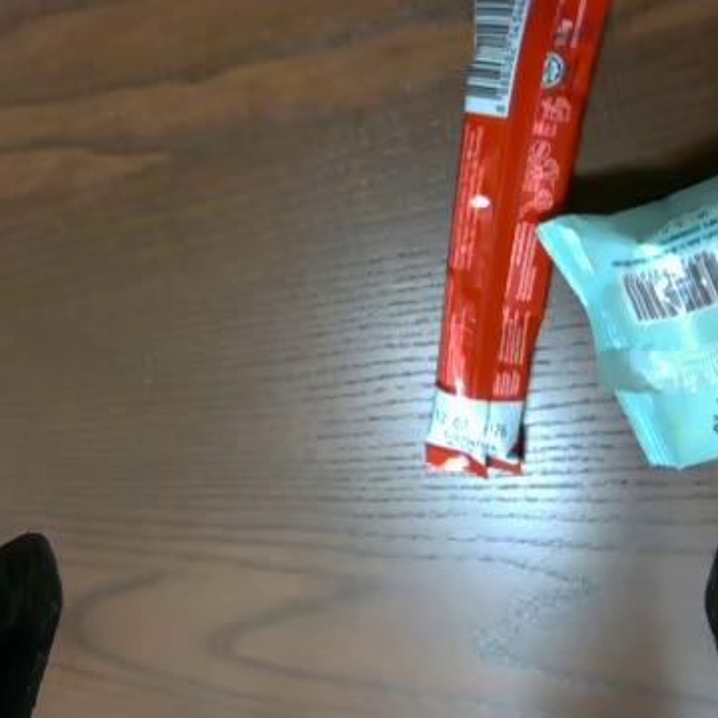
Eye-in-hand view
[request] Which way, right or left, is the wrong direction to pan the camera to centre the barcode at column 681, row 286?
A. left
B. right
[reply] A. left
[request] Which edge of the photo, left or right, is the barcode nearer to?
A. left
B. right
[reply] B. right
